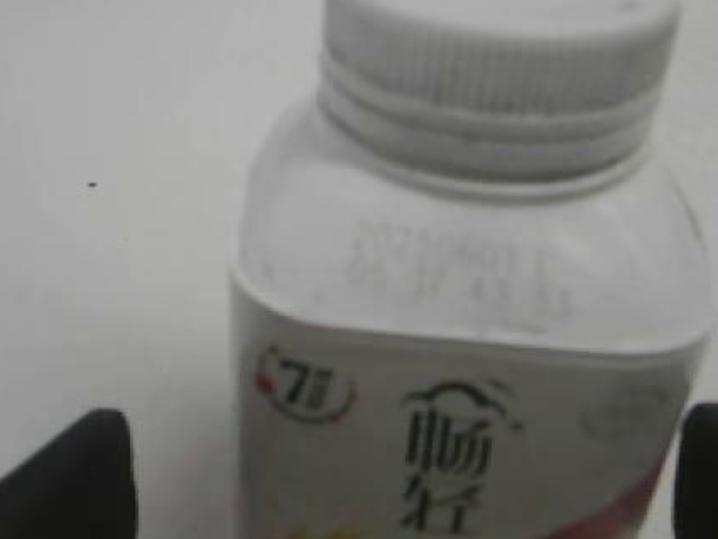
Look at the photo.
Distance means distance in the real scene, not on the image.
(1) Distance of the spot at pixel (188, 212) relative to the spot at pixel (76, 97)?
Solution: Approximately 0.09 meters.
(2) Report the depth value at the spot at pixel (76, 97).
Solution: 0.31 meters.
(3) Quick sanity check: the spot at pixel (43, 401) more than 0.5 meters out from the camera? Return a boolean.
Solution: false
